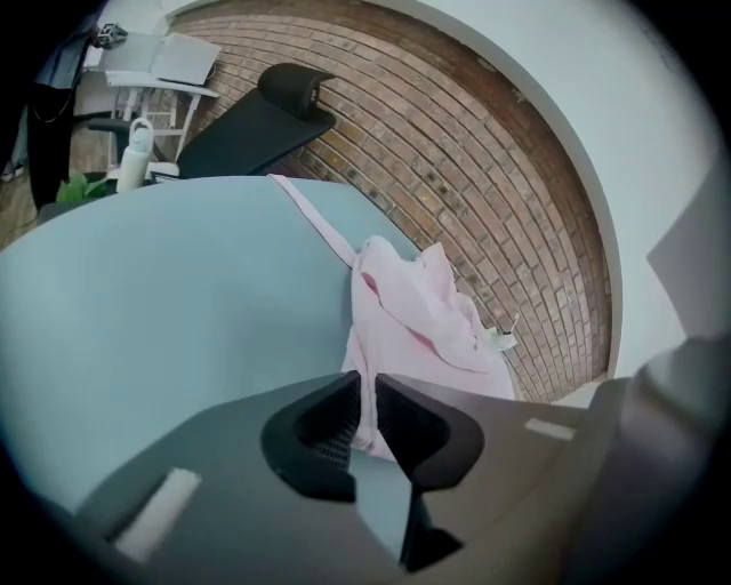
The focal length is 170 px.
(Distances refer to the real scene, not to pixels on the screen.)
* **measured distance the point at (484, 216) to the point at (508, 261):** 0.204 m
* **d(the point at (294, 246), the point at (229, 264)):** 0.076 m
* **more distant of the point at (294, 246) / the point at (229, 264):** The point at (294, 246)
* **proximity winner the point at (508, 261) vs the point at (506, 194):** The point at (506, 194)
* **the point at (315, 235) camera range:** 0.219 m
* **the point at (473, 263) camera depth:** 0.595 m
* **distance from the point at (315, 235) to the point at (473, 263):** 0.615 m
